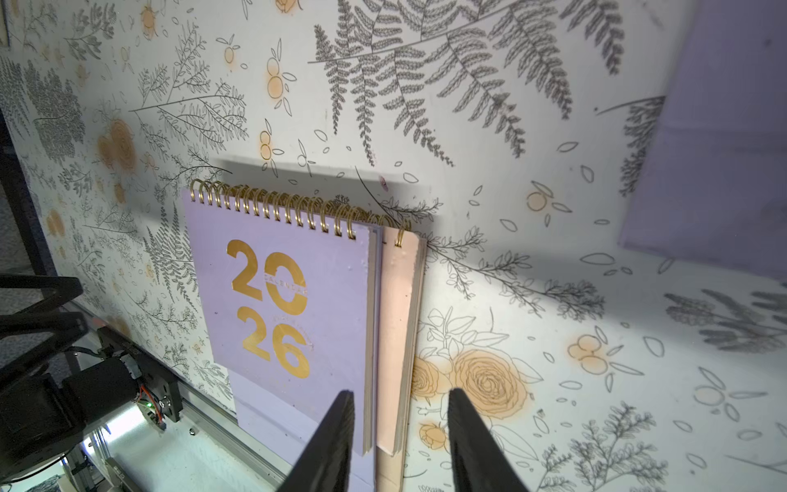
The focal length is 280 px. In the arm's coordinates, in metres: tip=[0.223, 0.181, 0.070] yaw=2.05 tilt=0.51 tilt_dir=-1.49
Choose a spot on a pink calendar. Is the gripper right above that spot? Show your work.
Pink calendar: pixel (396, 341)
Spot straight below the gripper: (452, 320)
Gap right in the image ~ -0.026 m
Gap up in the image ~ -0.010 m
Image right, in the arm's axes = (cos(yaw), sin(yaw)) = (cos(2.05), sin(2.05)) = (-0.461, 0.887)
Image up, in the arm's axes = (-sin(yaw), cos(yaw)) = (-0.887, -0.461)
Move = gap right * image right + gap up * image up = -0.026 * (-0.461, 0.887) + (-0.010) * (-0.887, -0.461) = (0.021, -0.018) m
Target = tip + move = (0.223, 0.181) + (0.021, -0.018) = (0.244, 0.163) m
Distance to move = sqrt(0.021**2 + (-0.018)**2) = 0.028 m
Lined up (within 0.02 m)? 0.028 >= 0.02, so no
